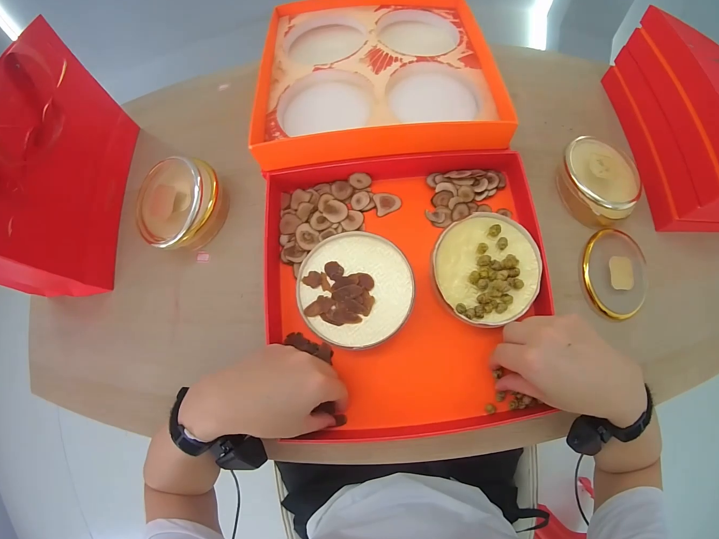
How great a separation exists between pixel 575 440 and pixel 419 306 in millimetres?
222

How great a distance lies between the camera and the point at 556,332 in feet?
0.79

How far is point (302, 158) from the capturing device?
0.35 metres

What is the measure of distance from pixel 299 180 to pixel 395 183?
114 mm

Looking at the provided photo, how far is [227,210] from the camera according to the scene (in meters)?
0.40

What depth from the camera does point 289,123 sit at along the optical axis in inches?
14.85

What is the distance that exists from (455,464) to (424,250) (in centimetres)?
34.0

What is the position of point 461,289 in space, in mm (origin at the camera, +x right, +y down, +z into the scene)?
(100, 21, 317)

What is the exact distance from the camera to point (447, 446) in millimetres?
309

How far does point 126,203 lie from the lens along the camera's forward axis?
1.415 feet

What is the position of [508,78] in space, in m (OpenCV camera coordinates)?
(0.223, -0.290, 0.405)

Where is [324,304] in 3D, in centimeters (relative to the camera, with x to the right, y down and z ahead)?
(-3.5, 3.5, 32.5)

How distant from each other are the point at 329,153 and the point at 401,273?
15.4cm

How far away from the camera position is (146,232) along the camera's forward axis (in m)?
0.36

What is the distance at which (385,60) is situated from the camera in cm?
36.0

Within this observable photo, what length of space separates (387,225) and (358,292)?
0.09 m

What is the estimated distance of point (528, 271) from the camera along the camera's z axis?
0.31 m
